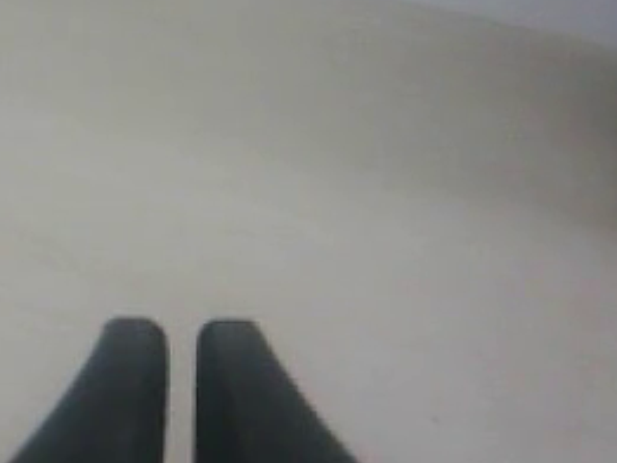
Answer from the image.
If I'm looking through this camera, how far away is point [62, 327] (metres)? That's 0.400 m.
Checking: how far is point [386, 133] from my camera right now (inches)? Somewhere near 21.9 in.
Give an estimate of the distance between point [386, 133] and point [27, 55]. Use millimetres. Somewhere around 175 mm.
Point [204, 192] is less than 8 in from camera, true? no
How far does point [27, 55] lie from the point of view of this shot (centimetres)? Close to 54.0 cm.
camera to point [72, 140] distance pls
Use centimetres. The depth is 49.1 cm.
